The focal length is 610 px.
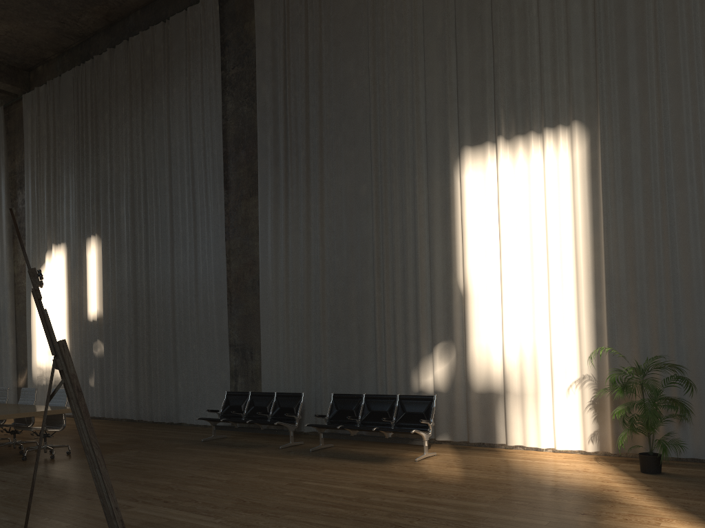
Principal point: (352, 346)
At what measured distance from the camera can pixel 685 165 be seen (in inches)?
286

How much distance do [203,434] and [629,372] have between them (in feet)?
24.8

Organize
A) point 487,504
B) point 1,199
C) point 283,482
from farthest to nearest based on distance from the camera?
point 1,199, point 283,482, point 487,504

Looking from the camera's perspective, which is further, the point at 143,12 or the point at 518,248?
the point at 143,12

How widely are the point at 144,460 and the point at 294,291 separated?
3905 mm

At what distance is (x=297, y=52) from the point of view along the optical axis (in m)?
10.8

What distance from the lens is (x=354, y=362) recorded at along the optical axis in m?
10.1

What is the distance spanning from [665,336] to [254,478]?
5271 millimetres

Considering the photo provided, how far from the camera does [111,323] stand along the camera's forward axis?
1401 cm

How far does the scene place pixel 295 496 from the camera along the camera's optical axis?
6195 millimetres

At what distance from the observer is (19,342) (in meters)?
16.9

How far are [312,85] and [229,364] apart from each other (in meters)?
5.45

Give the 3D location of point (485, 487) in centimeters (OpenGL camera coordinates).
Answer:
(140, -149, -636)

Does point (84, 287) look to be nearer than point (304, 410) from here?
No

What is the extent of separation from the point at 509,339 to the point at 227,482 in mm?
4282

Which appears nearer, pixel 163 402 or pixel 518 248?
pixel 518 248

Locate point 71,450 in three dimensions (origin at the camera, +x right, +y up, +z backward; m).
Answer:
(-4.53, -1.69, -9.75)

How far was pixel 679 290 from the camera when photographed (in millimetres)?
7342

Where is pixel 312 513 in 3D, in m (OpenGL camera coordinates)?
(-0.37, -1.53, -5.51)

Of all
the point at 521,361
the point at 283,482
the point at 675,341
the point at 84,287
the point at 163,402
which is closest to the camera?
the point at 283,482

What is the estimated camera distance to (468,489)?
6.26 meters

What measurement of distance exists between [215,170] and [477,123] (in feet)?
18.4

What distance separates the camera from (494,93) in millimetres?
8710
